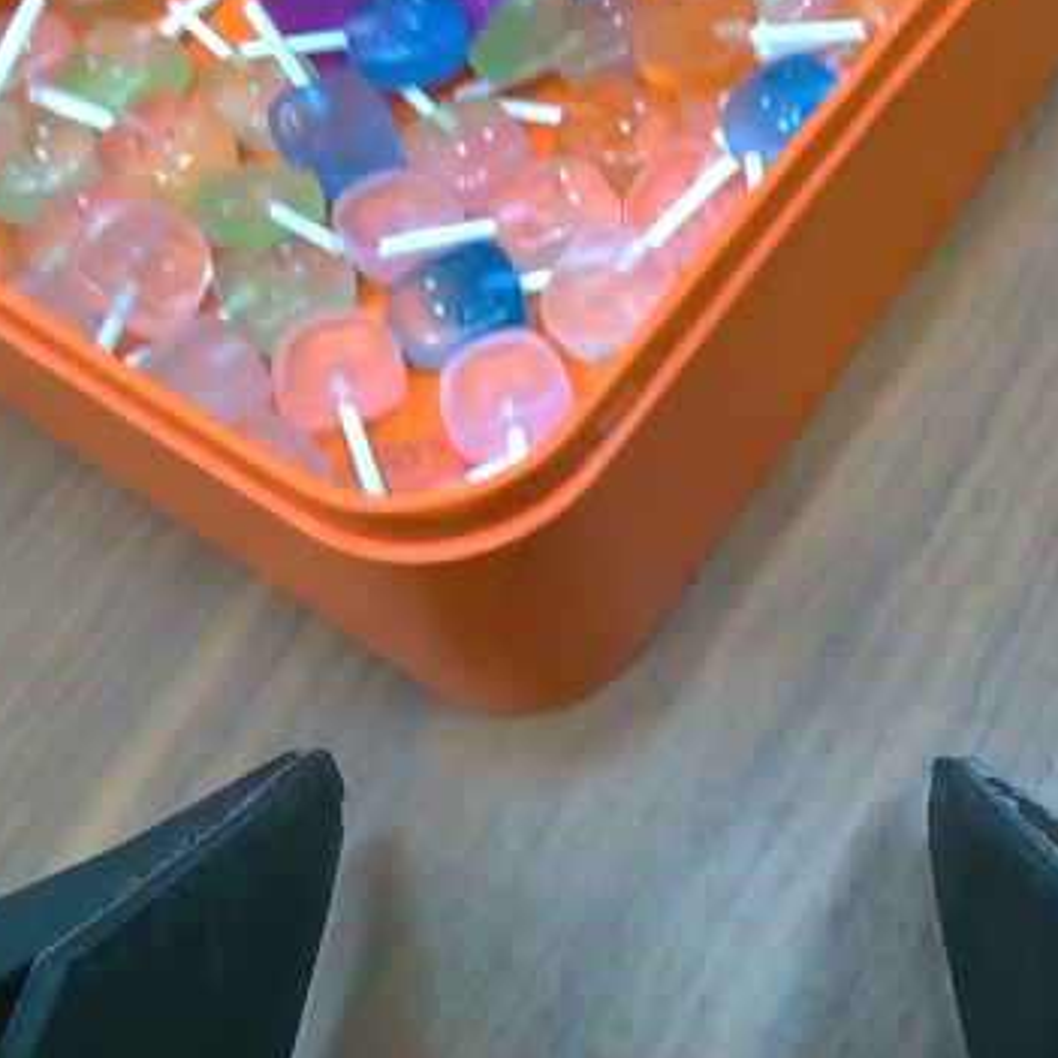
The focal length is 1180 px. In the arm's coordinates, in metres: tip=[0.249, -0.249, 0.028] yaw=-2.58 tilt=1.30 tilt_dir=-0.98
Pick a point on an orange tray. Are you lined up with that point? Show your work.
Orange tray: pixel (510, 592)
Spot straight below the gripper: (652, 826)
Gap right in the picture ≈ -0.012 m
Gap up in the picture ≈ 0.016 m
Picture right, in the arm's axes = (cos(yaw), sin(yaw)) = (cos(-2.58), sin(-2.58)) = (-0.846, -0.533)
Picture up, in the arm's axes = (-sin(yaw), cos(yaw)) = (0.533, -0.846)
Move = gap right * picture right + gap up * picture up = -0.012 * (-0.846, -0.533) + 0.016 * (0.533, -0.846) = (0.019, -0.007) m
Goal = tip + move = (0.249, -0.249) + (0.019, -0.007) = (0.268, -0.256) m
Distance to move = sqrt(0.019^2 + (-0.007)^2) = 0.02025 m
Lined up (within 0.02 m)? 0.02025 >= 0.02, so no
